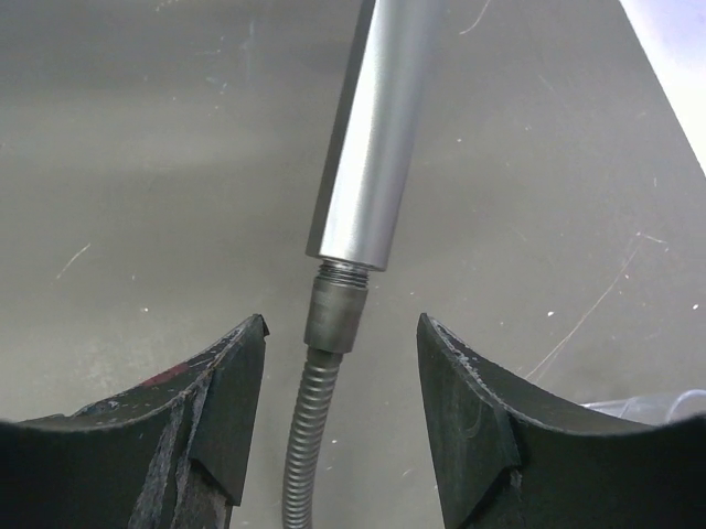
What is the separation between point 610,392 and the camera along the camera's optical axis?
361 millimetres

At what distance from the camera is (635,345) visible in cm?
38.5

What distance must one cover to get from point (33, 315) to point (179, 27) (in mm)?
230

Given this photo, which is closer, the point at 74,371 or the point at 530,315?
the point at 74,371

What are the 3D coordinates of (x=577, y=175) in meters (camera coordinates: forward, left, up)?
(0.423, -0.221, 0.091)

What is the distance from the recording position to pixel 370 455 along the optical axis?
280 mm

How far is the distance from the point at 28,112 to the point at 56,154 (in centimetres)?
3.3

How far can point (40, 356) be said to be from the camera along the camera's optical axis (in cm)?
23.6

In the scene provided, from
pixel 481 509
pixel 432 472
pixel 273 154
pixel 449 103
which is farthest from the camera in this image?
pixel 449 103

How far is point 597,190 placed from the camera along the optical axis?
42.7 centimetres

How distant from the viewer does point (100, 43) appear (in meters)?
0.30

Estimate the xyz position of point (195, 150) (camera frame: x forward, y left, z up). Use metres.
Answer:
(0.299, 0.109, 0.082)

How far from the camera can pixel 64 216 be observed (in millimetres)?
260

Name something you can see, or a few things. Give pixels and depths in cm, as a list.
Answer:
- ribbed hose (303, 440): 16.9 cm
- silver handle (375, 132): 16.1 cm

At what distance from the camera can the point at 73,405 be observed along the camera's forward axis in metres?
0.23

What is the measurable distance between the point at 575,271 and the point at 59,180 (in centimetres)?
40.5

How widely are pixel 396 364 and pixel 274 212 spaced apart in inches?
5.42

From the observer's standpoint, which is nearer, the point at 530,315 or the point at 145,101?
the point at 145,101
